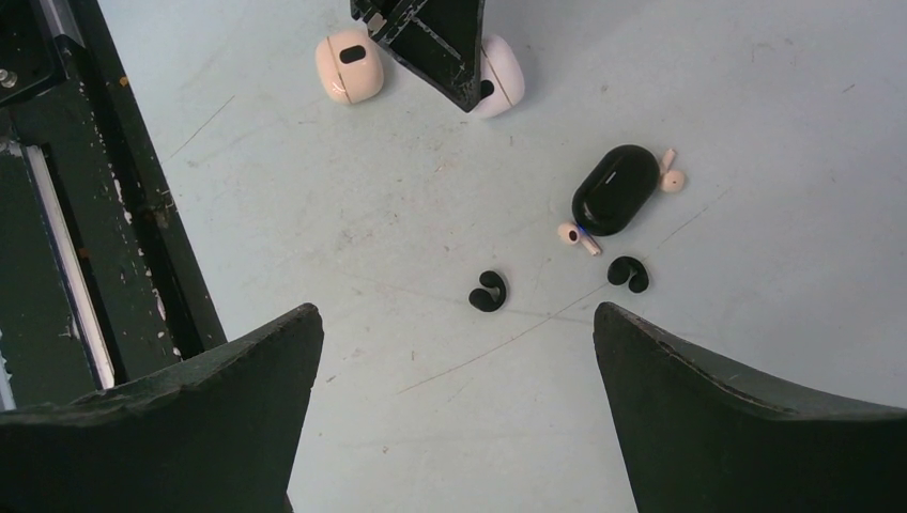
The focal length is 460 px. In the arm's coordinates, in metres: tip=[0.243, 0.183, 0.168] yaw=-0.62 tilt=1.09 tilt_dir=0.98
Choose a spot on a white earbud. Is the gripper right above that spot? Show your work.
White earbud: at (571, 234)
Spot straight below the gripper: (477, 334)
Gap right in the picture ≈ 0.064 m
Gap up in the picture ≈ 0.063 m
Picture right, in the arm's axes = (cos(yaw), sin(yaw)) = (cos(-0.62), sin(-0.62)) = (0.814, -0.581)
Picture up, in the arm's axes = (-sin(yaw), cos(yaw)) = (0.581, 0.814)
Move = gap right × picture right + gap up × picture up = 0.064 × (0.814, -0.581) + 0.063 × (0.581, 0.814) = (0.089, 0.014) m
New position = tip + move = (0.243, 0.183) + (0.089, 0.014) = (0.332, 0.197) m
Distance to move = √(0.089² + 0.014²) = 0.090 m
Lined up (within 0.02 m)? 0.090 ≥ 0.02, so no
